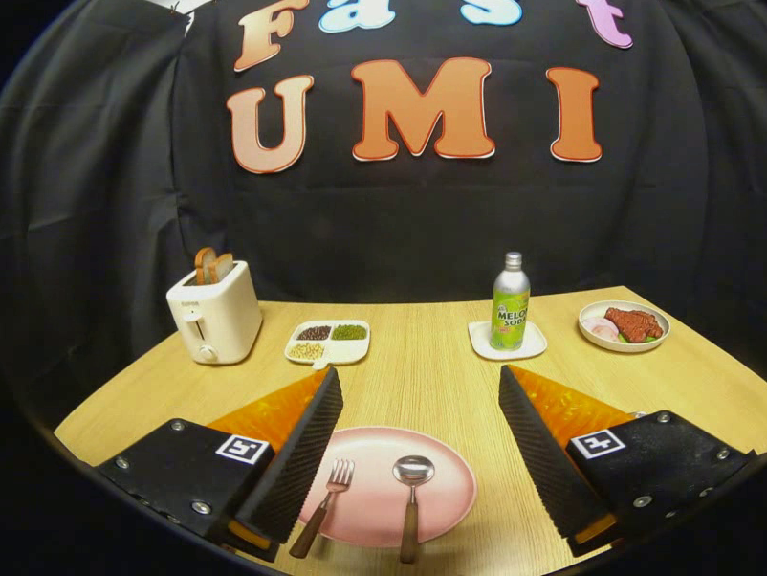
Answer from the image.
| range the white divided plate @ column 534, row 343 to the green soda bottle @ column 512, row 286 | 14 centimetres |
